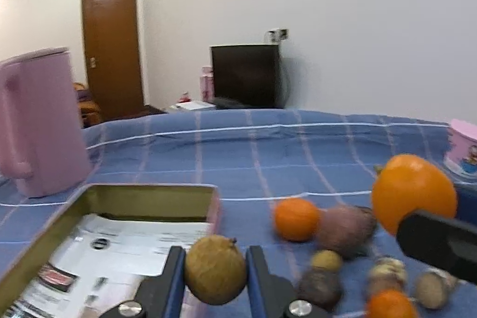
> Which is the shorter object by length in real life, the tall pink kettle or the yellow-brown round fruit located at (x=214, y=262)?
The yellow-brown round fruit
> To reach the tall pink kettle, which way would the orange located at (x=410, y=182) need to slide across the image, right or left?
Left
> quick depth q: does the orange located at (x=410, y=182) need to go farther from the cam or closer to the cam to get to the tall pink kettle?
Farther
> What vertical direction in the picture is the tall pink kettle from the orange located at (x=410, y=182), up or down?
Up
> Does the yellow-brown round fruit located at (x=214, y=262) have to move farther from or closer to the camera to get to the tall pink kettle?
Farther
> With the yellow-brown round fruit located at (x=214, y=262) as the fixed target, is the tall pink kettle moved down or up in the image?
Down
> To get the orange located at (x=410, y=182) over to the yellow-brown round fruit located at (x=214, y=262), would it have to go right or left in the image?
Left
